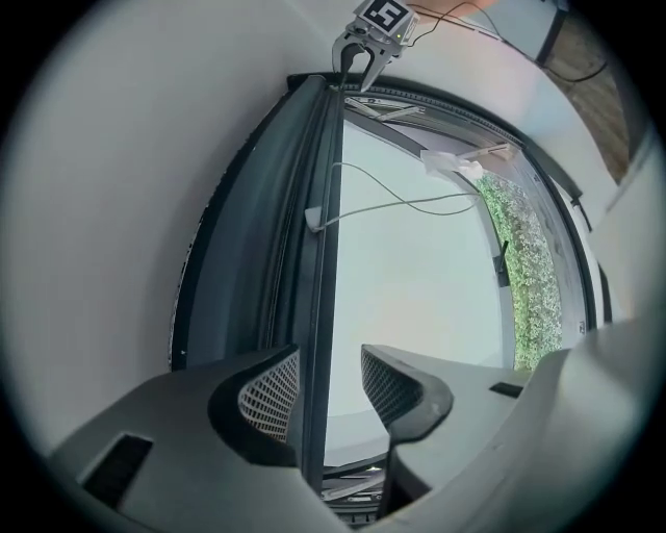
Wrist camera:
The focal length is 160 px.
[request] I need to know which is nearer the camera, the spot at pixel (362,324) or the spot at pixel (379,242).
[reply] the spot at pixel (362,324)
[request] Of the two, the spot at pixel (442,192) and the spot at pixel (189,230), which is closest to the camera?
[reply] the spot at pixel (189,230)
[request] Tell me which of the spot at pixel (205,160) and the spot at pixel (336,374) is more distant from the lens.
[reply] the spot at pixel (336,374)
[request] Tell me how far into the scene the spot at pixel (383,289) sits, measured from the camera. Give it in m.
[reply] roughly 0.276 meters
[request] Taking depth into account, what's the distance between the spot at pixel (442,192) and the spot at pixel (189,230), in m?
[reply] roughly 0.675 meters
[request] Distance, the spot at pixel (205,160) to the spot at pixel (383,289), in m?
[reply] roughly 0.333 meters
